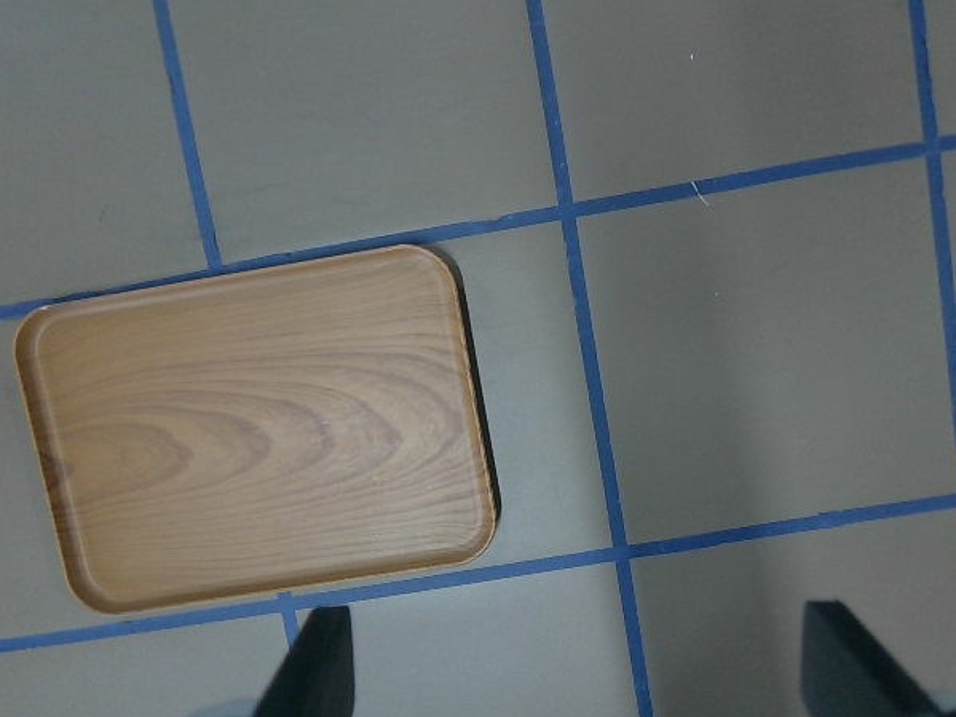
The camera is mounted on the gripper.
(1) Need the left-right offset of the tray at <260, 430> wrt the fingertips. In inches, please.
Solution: Probably 7.4in left.
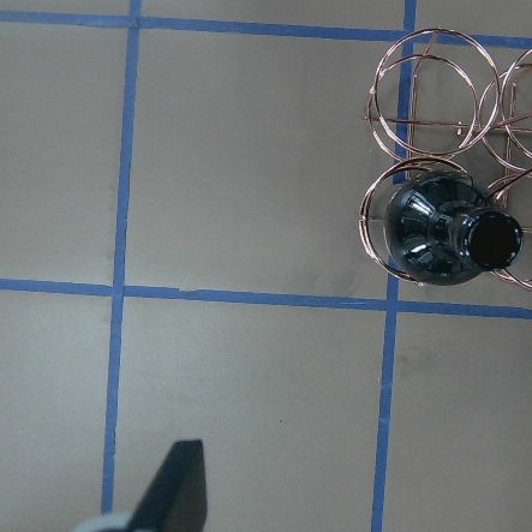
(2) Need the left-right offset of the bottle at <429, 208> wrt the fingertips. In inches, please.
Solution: Probably 1.8in right.
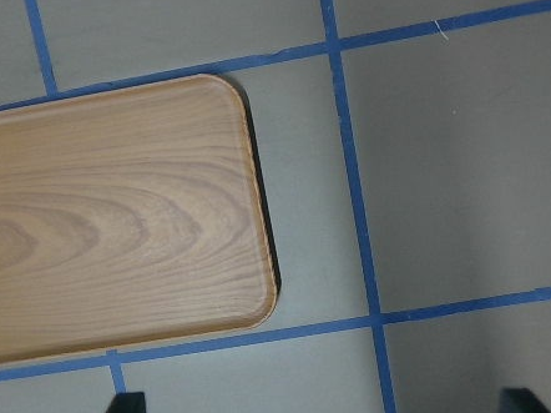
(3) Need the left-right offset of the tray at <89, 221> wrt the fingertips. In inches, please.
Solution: Probably 6.9in left.
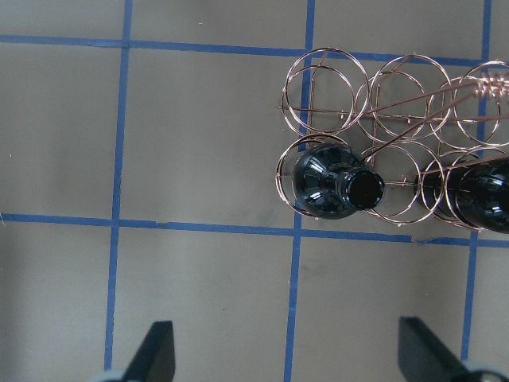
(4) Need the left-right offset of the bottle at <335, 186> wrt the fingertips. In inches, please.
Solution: Probably 1.9in right.
